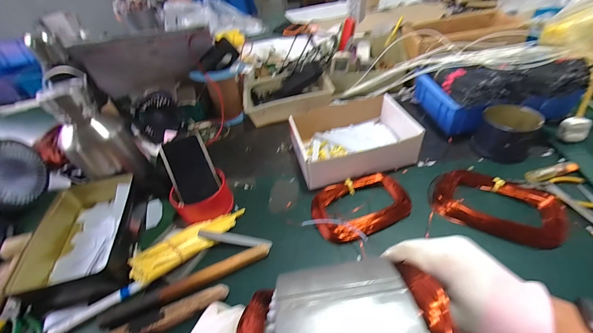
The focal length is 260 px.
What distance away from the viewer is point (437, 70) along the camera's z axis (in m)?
0.64

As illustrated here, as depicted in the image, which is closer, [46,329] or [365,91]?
[46,329]

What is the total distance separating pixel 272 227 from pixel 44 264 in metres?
0.39

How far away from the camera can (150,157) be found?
24.89 inches

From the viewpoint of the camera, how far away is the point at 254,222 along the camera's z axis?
19.81 inches

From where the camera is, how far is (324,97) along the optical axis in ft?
2.33

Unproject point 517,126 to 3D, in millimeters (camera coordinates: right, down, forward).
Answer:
(453, -83, 538)

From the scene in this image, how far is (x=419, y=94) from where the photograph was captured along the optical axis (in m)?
0.72

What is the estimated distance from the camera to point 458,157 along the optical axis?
22.09 inches

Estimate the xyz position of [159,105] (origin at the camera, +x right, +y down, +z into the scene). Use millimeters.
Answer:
(-348, -157, 670)

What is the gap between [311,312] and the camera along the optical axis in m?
0.19

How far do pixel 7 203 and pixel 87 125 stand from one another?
0.23 metres

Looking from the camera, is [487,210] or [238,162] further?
[238,162]

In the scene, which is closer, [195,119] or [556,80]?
[556,80]

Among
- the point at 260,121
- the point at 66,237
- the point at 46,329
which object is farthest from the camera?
the point at 260,121

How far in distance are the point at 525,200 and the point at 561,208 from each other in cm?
4.6

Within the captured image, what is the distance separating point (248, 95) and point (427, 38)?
0.50m

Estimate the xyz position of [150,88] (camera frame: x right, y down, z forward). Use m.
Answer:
(-0.433, -0.231, 0.778)

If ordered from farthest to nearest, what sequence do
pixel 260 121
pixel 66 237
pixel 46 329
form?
pixel 260 121 > pixel 66 237 > pixel 46 329

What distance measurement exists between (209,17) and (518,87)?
1261 millimetres

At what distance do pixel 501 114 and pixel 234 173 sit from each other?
0.58 meters

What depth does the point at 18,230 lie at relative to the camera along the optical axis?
21.46 inches

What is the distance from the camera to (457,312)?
0.701 feet
